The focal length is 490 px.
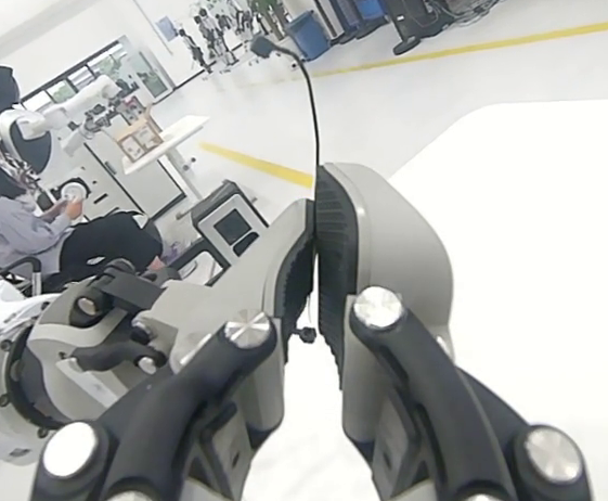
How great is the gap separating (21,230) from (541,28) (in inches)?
117.06

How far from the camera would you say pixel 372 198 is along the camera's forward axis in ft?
0.323

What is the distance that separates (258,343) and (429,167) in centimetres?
64.1

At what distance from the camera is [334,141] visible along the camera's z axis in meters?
3.190

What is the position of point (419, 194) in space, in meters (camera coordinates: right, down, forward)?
(0.156, -0.080, 0.643)

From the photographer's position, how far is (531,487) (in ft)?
0.231

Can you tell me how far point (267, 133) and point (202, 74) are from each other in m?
2.425

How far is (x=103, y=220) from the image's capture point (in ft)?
8.120

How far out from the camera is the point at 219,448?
0.083 m

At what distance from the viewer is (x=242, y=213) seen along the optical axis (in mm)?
282

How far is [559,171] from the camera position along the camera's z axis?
515 millimetres

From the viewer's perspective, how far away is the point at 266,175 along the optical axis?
3.323m

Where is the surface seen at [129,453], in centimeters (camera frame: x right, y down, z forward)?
(-2.4, 2.7, 7.1)

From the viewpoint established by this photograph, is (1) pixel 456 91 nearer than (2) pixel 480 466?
No

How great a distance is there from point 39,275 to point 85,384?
2.307m

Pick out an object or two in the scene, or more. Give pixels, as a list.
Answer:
- zip tie (315, 120)

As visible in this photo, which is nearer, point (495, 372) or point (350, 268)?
point (350, 268)

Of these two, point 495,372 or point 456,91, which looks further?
point 456,91
